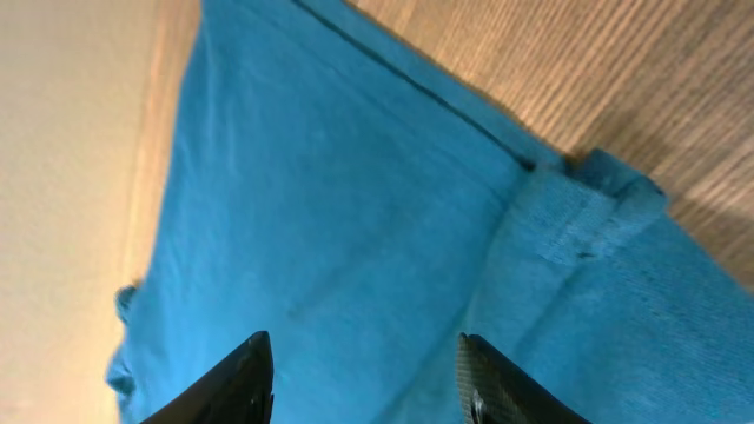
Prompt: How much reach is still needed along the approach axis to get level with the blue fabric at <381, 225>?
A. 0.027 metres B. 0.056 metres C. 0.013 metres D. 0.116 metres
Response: D.

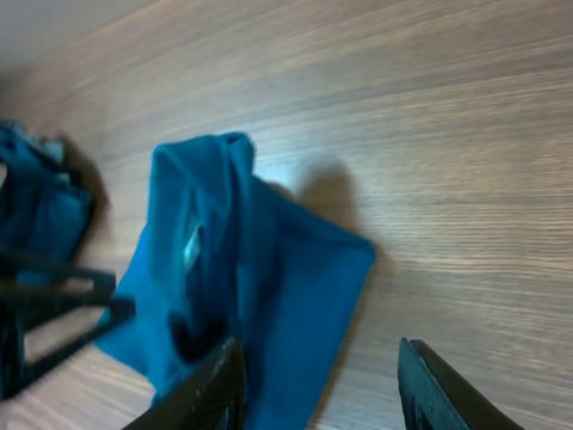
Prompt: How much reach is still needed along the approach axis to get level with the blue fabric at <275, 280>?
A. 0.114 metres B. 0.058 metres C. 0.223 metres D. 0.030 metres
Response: C.

